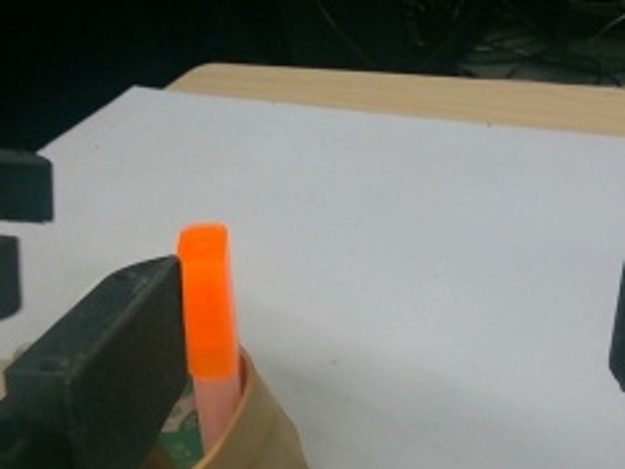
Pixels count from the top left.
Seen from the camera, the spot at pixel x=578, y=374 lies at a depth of 231 millimetres.
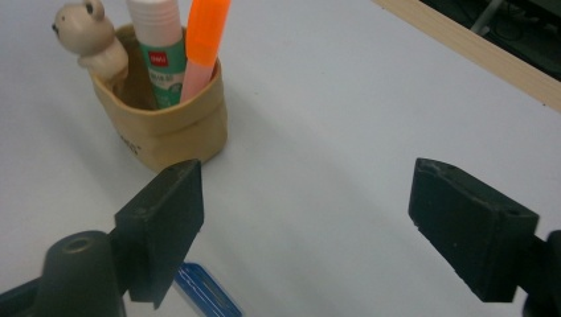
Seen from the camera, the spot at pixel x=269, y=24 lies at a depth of 309 millimetres.
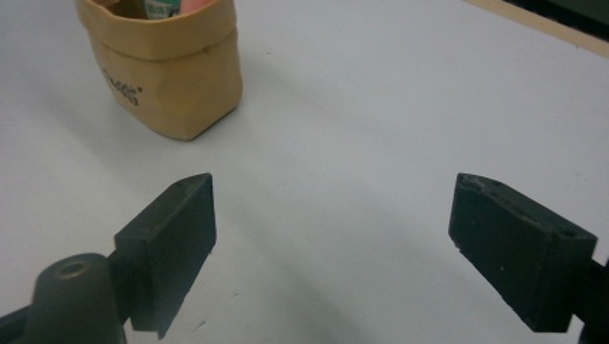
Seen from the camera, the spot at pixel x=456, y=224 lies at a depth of 92 millimetres.
